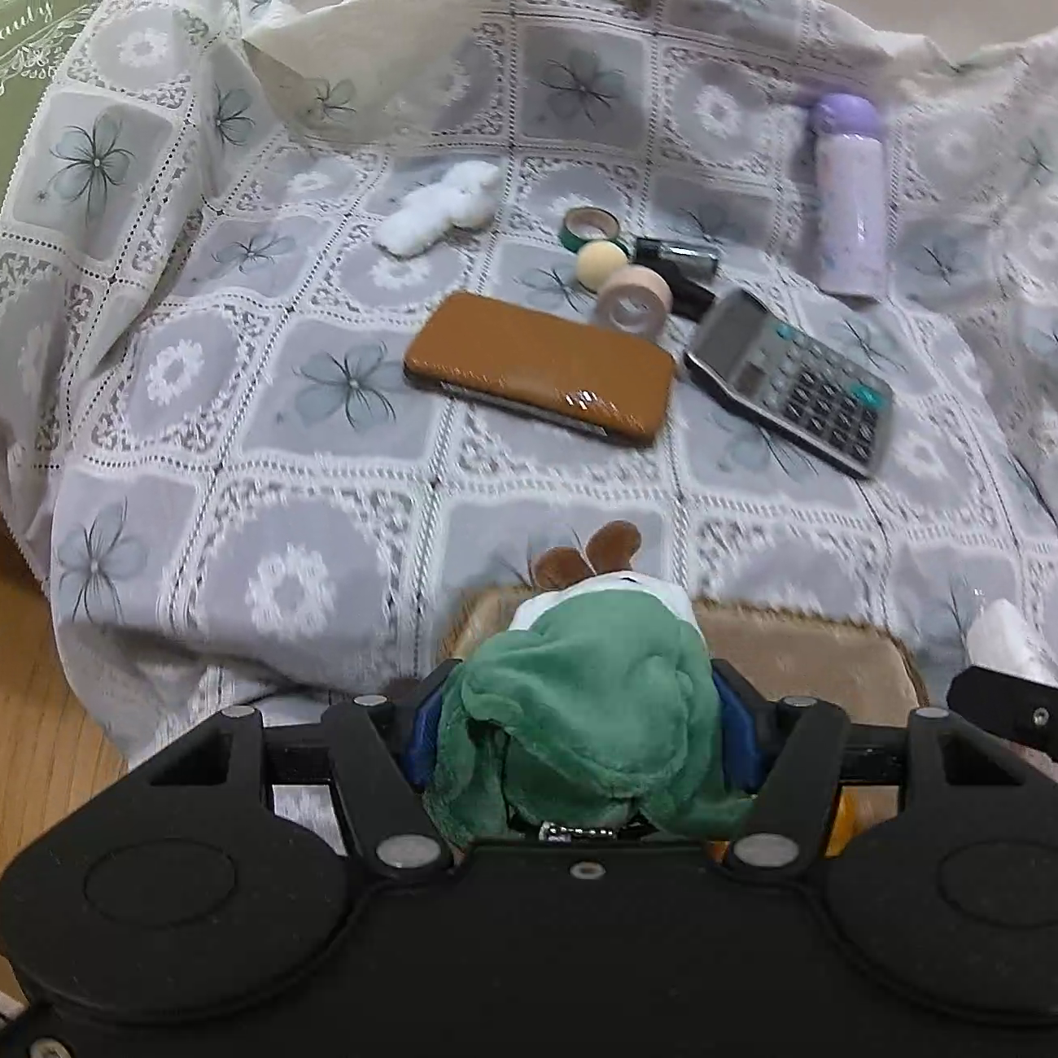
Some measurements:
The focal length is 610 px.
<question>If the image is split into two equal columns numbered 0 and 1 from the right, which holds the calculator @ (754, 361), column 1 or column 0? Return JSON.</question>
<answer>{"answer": "column 0"}</answer>
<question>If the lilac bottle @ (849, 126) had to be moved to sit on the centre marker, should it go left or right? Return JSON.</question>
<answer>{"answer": "left"}</answer>
